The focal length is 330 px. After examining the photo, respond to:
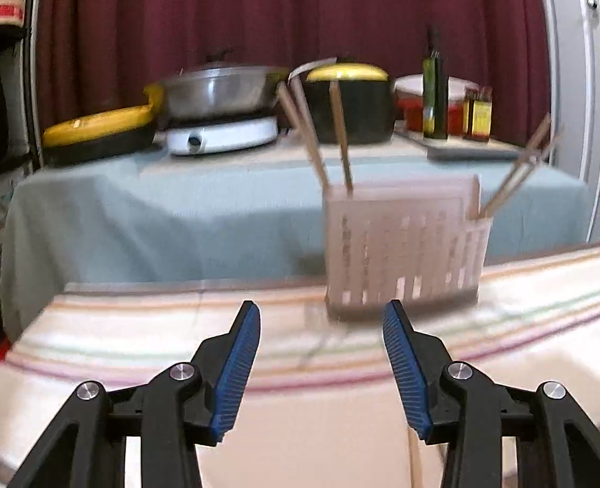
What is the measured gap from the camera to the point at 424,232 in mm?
309

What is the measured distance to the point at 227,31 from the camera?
0.874 meters

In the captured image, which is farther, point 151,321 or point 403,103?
point 403,103

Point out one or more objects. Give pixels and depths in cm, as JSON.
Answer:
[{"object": "striped cloth", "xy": [120, 363], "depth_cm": 30.3}, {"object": "oil bottle", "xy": [435, 97], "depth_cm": 61.4}, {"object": "slotted utensil basket", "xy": [405, 251], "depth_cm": 31.8}, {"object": "steel wok", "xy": [221, 92], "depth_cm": 55.8}]

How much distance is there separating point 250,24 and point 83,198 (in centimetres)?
72.3

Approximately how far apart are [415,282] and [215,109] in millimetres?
480

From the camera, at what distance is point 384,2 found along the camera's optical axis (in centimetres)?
81.5

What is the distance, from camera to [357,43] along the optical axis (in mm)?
882

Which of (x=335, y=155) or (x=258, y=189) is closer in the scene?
(x=258, y=189)

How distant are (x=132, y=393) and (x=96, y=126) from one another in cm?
67.4

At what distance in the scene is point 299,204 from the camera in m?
0.539

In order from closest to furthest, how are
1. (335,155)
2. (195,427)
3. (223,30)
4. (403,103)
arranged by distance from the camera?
1. (195,427)
2. (335,155)
3. (403,103)
4. (223,30)

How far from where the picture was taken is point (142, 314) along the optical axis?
1.271ft

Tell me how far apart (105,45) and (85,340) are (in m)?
1.001

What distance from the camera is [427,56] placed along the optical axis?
589mm

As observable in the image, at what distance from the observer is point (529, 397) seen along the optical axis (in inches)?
2.56

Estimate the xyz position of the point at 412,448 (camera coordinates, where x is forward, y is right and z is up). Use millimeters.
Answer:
(203, 82, -157)

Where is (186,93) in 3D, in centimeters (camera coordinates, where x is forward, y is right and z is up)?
(54.9, -22.0, 28.1)
